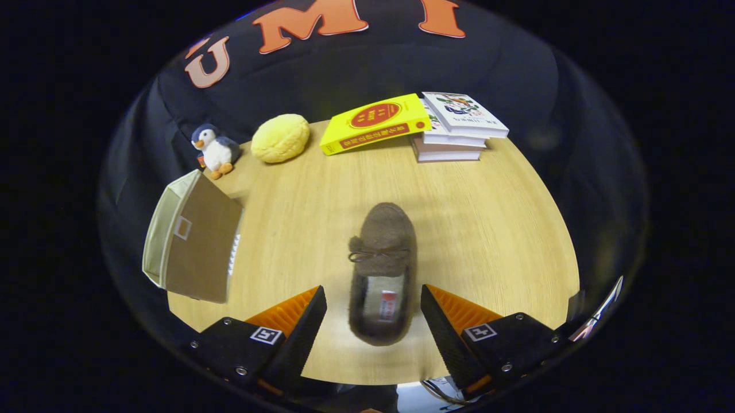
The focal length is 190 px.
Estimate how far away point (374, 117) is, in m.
0.402
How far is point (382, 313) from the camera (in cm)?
18.3
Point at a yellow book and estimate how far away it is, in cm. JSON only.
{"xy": [376, 123], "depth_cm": 38.0}
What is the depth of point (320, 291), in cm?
13.8
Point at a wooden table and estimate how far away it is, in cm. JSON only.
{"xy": [488, 229], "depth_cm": 28.8}
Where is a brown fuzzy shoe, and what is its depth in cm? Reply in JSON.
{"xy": [383, 269], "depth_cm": 20.4}
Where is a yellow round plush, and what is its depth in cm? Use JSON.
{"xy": [281, 137], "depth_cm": 38.5}
